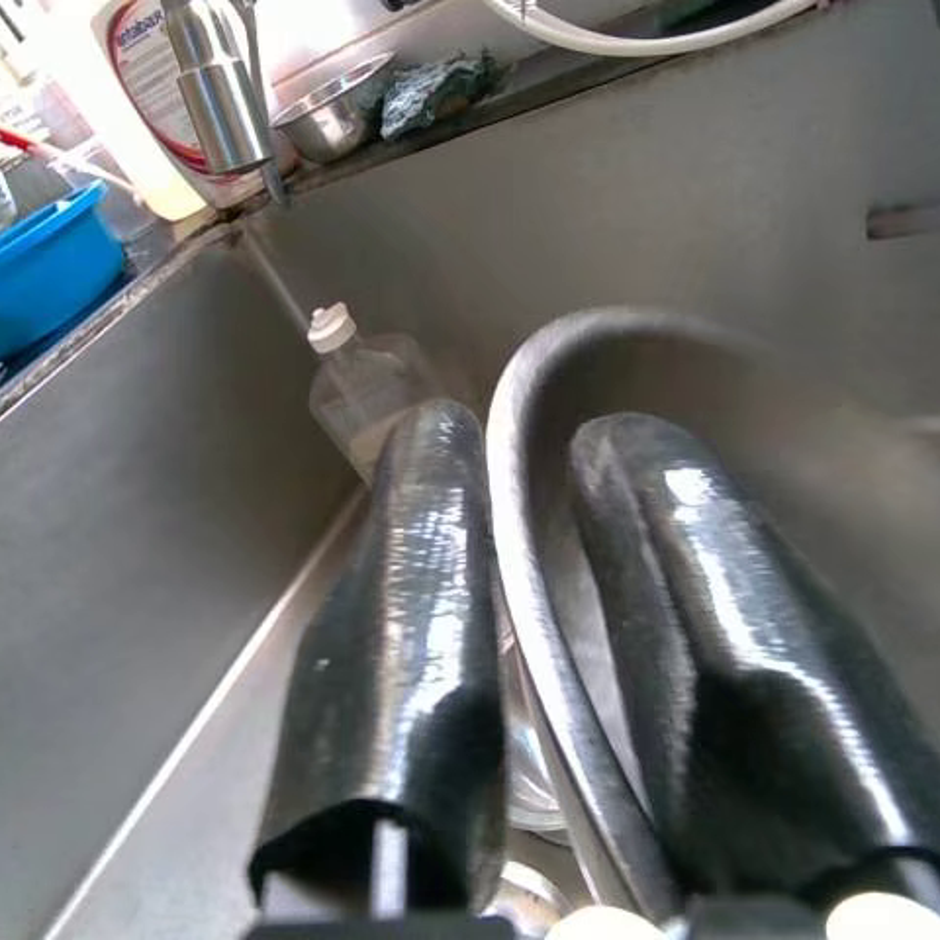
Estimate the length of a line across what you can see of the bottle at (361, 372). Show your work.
Real size ≈ 7.3 cm
Endpoints: (321, 423), (392, 335)
Apparent size = √((392 - 321)² + (423 - 335)²) = 113 px
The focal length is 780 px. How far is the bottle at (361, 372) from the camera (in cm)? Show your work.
Distance = focal length · real size / apparent size = 780 · 7.3 / 113 = 50.4 cm
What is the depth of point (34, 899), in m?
0.416
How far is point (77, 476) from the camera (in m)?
0.440
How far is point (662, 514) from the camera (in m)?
0.073
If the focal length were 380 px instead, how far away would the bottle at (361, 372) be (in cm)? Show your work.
Distance = focal length · real size / apparent size = 380 · 7.3 / 113 = 24.5 cm
